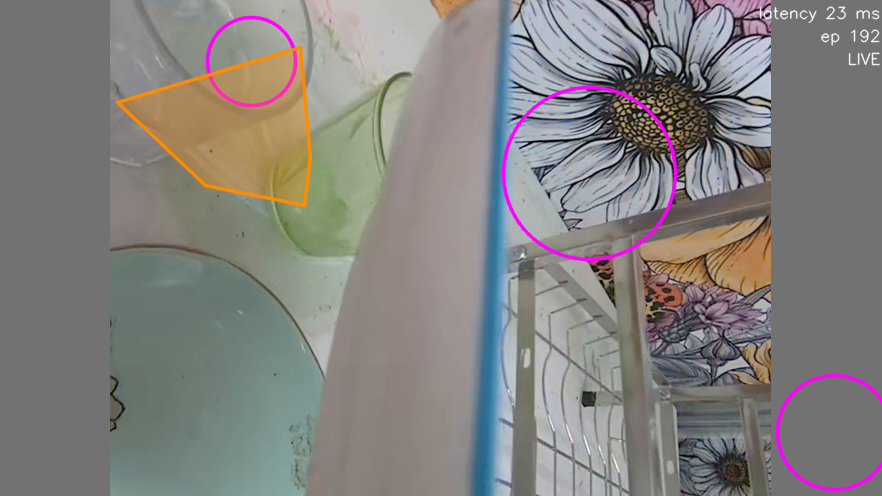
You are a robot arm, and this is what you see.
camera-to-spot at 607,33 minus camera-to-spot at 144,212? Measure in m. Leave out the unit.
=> 0.326
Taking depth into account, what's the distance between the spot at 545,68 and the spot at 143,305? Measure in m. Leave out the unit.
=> 0.482
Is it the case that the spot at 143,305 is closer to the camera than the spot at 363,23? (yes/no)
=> yes
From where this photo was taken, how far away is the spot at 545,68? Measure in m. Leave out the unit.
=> 0.608
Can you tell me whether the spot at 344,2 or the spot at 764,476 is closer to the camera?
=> spot at 344,2
